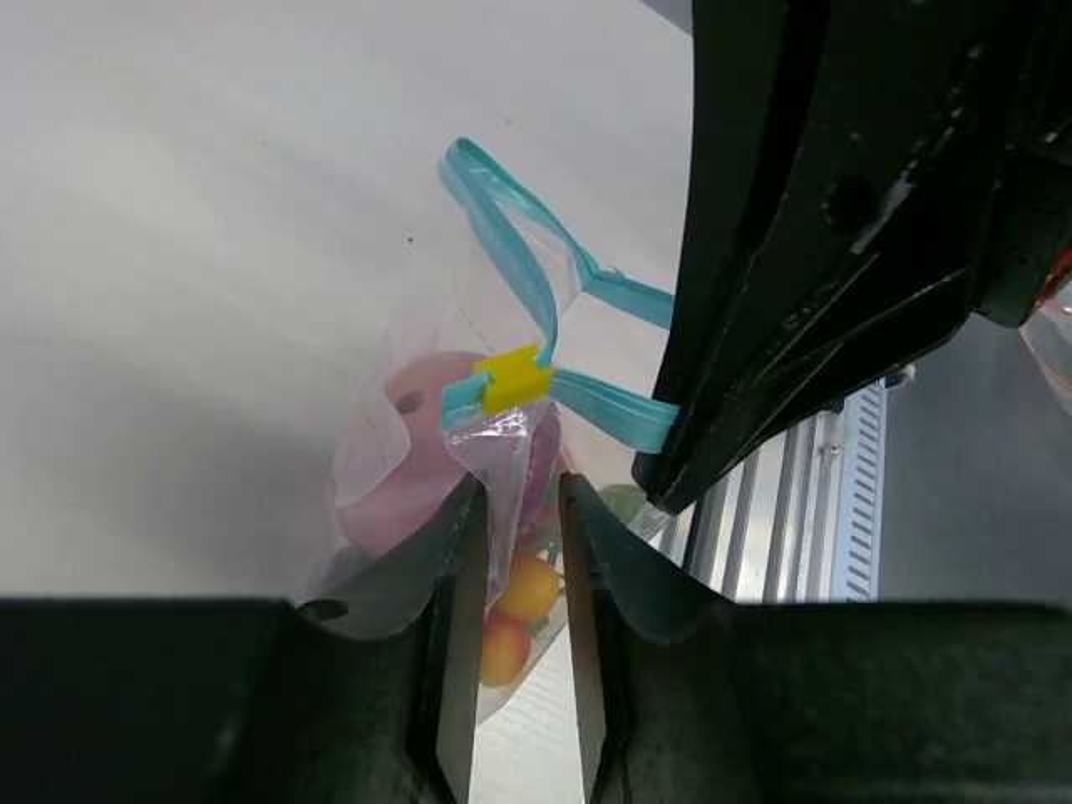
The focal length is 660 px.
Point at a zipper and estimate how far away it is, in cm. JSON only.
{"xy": [603, 399], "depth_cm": 14.0}
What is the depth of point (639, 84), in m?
0.55
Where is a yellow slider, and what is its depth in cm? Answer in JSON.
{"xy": [513, 377], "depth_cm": 13.3}
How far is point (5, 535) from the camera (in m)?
0.26
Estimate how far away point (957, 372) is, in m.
0.57
